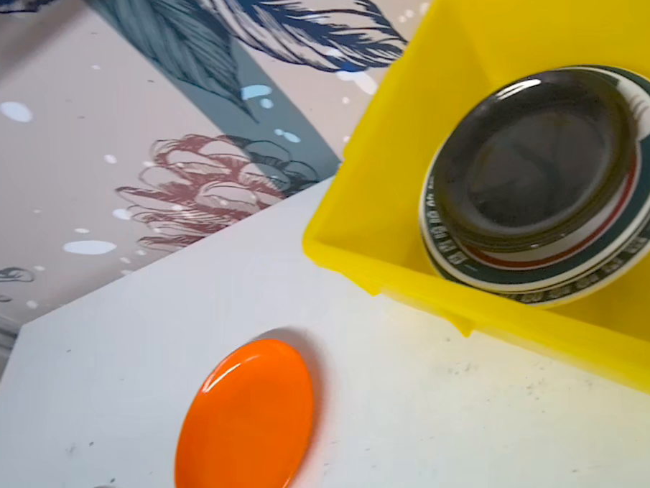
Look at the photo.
The surface at (445, 241) and the surface at (216, 25) sit about 27.0 centimeters from each other.
Of the surface at (216, 25) and the surface at (544, 461), the one sitting further away is the surface at (216, 25).
Along the camera's viewing axis, the surface at (207, 478) is 43.9 centimeters out.
The surface at (147, 200) is at a depth of 64.0 centimeters.
Taking depth into account, the surface at (511, 16) and the surface at (207, 478) are 43.8 centimeters apart.
